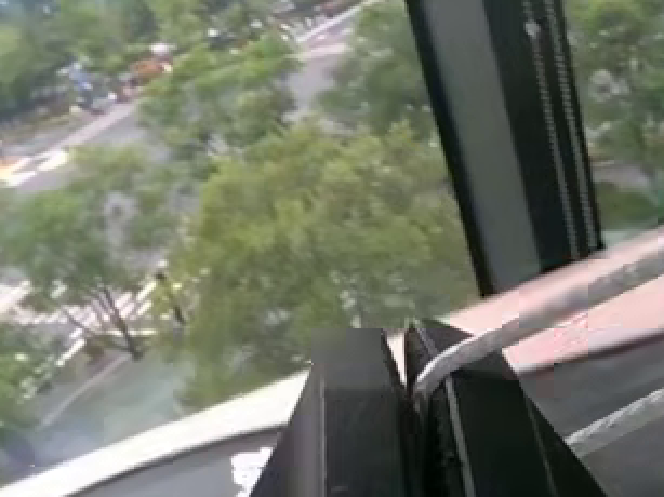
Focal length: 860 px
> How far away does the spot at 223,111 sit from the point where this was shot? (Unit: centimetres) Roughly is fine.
94 cm
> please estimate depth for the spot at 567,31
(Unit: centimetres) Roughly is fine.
97 cm
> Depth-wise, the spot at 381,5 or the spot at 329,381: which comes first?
the spot at 329,381
